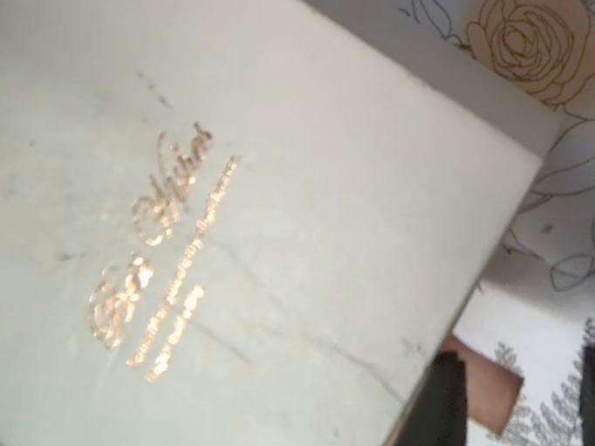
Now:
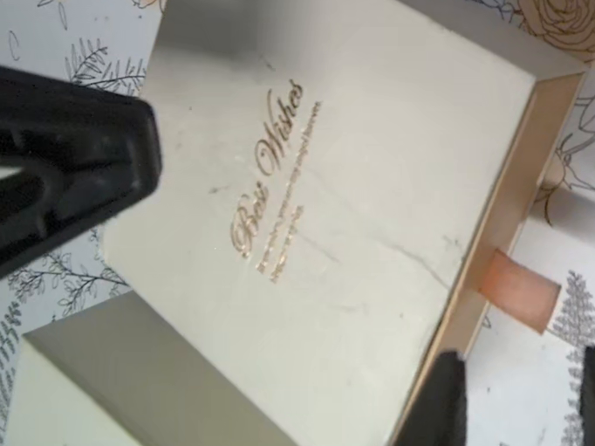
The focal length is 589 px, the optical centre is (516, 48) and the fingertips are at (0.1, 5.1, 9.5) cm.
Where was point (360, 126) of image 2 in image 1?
[297, 193]
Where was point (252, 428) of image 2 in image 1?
out of view
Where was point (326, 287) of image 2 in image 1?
[231, 393]
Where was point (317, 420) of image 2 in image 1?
out of view
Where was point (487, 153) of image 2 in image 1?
[468, 243]
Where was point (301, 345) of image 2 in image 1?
out of view
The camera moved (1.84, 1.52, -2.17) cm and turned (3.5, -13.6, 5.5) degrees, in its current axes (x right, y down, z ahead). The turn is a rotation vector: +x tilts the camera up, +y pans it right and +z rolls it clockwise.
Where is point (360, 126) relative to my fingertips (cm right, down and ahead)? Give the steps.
Same point in image 1: (297, 193)
Lens distortion: small
Without the rotation = (297, 193) rotated by (-3.5, 13.6, -5.5) degrees = (459, 236)
Disparity in y = 236 - 126 = 110 px
Pixels from centre = 236 - 48 = 188 px
Depth = (focal length * move down - pixels from centre * move ahead) / disparity = (589 * 1.52 - 188 * (-2.17)) / 110 = (895.28 - (-407.96)) / 110 = 1303.24 / 110 = 11.8 cm
Right of the camera = (x - centre x) * depth / focal length = (360 - 516) * 11.8 / 589 = -3.1 cm
Down from the camera = (y - centre y) * depth / focal length = (126 - 48) * 11.8 / 589 = 1.6 cm
Offset = (right, down, depth) - fingertips = (-3.1, 1.6, 11.8) - (0.1, 5.1, 9.5) = (-3.2, -3.5, 2.3) cm
Would the fingertips close on that exact spot? no
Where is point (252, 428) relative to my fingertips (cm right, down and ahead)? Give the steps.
Same point in image 1: out of view, so can't triangulate
Depth by eye ≈ 15.8 cm
Right of the camera ≈ -7.1 cm
Down from the camera ≈ 9.6 cm
Offset = (right, down, depth) - fingertips = (-7.1, 9.6, 15.8) - (0.1, 5.1, 9.5) = (-7.2, 4.5, 6.3) cm
Would the fingertips close on that exact spot? no
